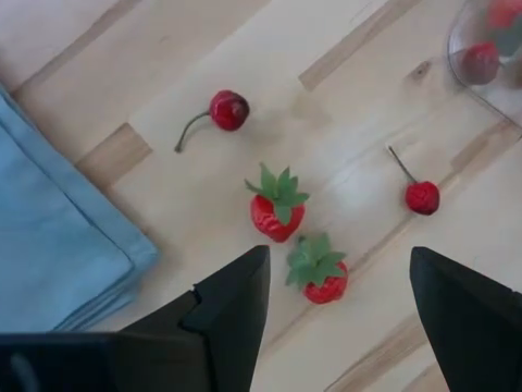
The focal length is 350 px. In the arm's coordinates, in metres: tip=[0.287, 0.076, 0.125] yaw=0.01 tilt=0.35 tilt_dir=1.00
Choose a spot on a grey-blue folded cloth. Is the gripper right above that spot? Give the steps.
Grey-blue folded cloth: pixel (34, 218)
Where the gripper would land: (294, 222)
Offset right in the image ~ -0.144 m
Offset up in the image ~ 0.004 m
Image right, in the arm's axes = (cos(yaw), sin(yaw)) = (cos(0.01), sin(0.01)) = (1.000, 0.010)
Image up, in the arm's axes = (-sin(yaw), cos(yaw)) = (-0.010, 1.000)
Move = offset right * image right + offset up * image up = -0.144 * (1.000, 0.010) + 0.004 * (-0.010, 1.000) = (-0.144, 0.003) m
New position = tip + move = (0.287, 0.076) + (-0.144, 0.003) = (0.143, 0.079) m
Distance to move = sqrt((-0.144)**2 + 0.003**2) = 0.144 m
Lined up (within 0.02 m)? 0.144 >= 0.02, so no
